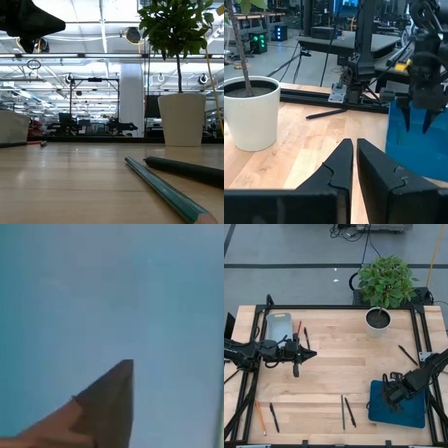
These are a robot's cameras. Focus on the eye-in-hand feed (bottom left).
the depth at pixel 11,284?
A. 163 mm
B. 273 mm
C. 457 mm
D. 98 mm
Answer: A.
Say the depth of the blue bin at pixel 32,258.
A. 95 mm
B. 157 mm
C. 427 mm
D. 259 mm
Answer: B.
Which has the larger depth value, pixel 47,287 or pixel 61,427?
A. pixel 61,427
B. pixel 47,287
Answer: B.
